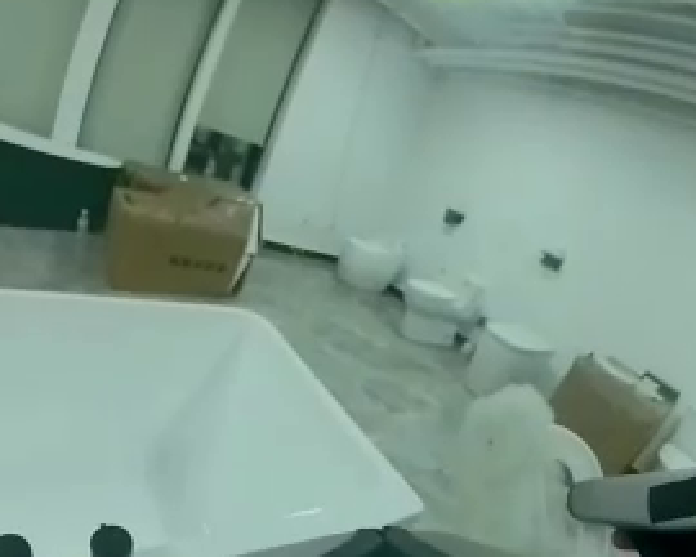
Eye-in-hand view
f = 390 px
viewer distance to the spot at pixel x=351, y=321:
9.8 feet
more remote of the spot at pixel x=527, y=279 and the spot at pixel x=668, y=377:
The spot at pixel x=527, y=279
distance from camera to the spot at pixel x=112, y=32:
9.1 feet
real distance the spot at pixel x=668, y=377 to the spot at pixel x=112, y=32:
16.3 feet
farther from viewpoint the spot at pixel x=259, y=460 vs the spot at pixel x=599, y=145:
The spot at pixel x=599, y=145
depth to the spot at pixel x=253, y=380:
3.3 feet
